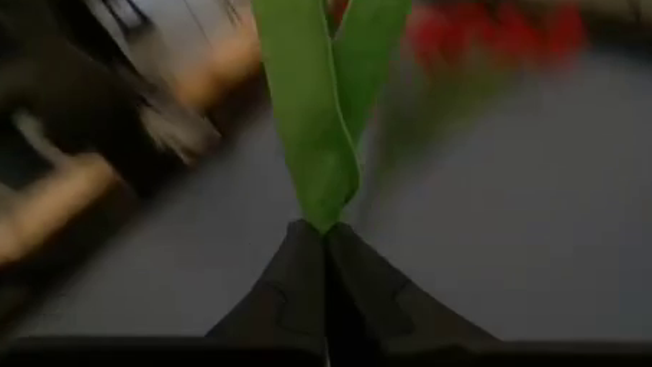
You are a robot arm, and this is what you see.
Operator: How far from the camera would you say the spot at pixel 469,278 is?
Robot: 336 millimeters
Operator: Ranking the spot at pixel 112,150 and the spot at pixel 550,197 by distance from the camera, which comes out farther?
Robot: the spot at pixel 112,150
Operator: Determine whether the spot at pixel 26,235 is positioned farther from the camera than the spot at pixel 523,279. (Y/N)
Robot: Y
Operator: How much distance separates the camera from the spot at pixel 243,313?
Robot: 65 millimeters
